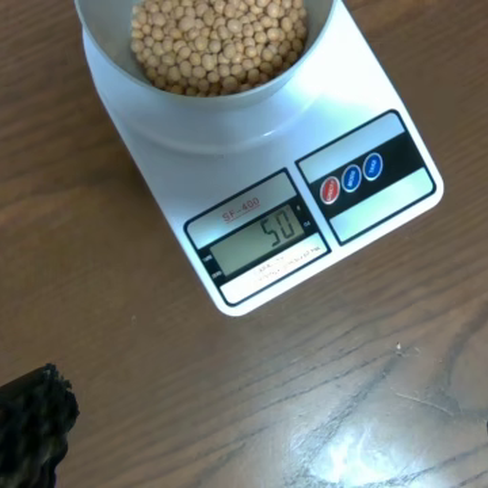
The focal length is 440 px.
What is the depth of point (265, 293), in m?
0.251
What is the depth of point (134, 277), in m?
0.265
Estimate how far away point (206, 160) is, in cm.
24.7
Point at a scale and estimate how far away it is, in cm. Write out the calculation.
Position in the image: (289, 170)
Edge pixels: (140, 169), (367, 44)
Apparent span = √((367 - 140)² + (169 - 44)²) = 259 px
Actual span ≈ 15.0 cm
Depth = focal length · actual span / apparent span = 440 · 15.0 / 259 = 25.5 cm
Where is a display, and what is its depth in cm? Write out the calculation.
Position in the image: (277, 228)
Edge pixels: (217, 261), (297, 218)
Apparent span = √((297 - 217)² + (261 - 218)²) = 91 px
Actual span ≈ 5.1 cm
Depth = focal length · actual span / apparent span = 440 · 5.1 / 91 = 24.7 cm
